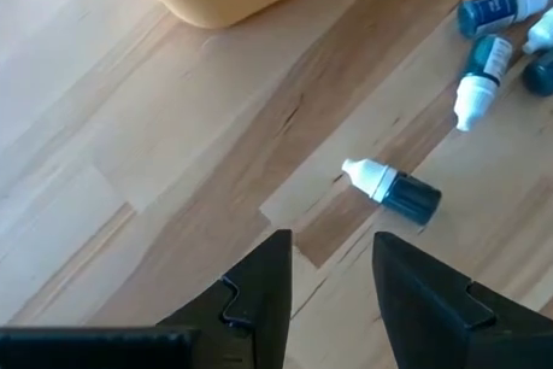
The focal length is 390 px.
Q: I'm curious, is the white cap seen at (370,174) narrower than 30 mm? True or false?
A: true
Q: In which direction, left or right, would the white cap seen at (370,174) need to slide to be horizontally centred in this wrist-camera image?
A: left
